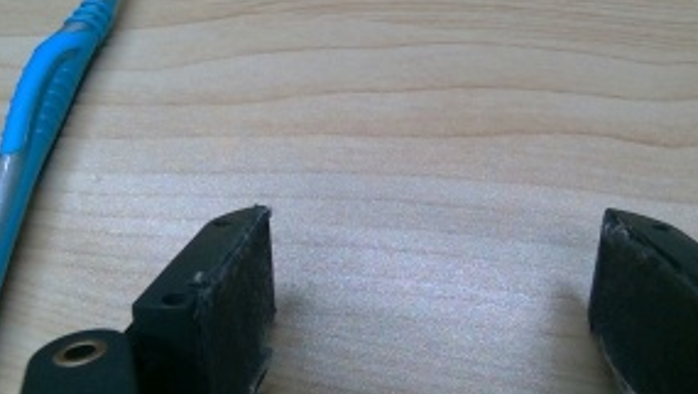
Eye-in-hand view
How far do you reckon point column 280, row 312 is from the toothbrush at column 20, row 167?
Answer:
6.4cm
Compare the depth of point column 461, row 74 and point column 57, row 324. Which is farther?
Answer:
point column 461, row 74
Estimate how far from the lens the toothbrush at column 20, row 167 is.
Answer:
11.9cm
Guess how far point column 280, row 312 is from the lens.
Answer:
10.7cm
If you measured straight from point column 647, row 42 to point column 57, row 324 with a ruler, what would you get?
Answer:
15.7cm
